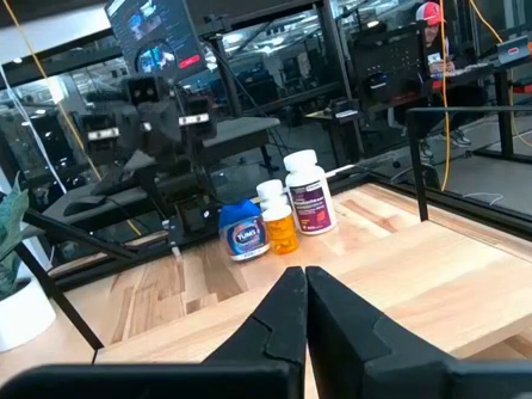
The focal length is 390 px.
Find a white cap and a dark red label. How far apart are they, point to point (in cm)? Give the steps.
White cap: pixel (303, 159), depth: about 60.9 cm
Dark red label: pixel (308, 197), depth: about 60.3 cm
Difference in the image plane: about 6.1 cm
Depth difference = 60.9 - 60.3 = 0.6 cm
Distance = sqrt(difference in the image plane^2 + depth difference^2) = sqrt(6.1^2 + 0.6^2) = 6.1 cm
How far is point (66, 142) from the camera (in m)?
3.312
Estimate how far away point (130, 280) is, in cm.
66.1
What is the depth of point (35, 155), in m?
3.306
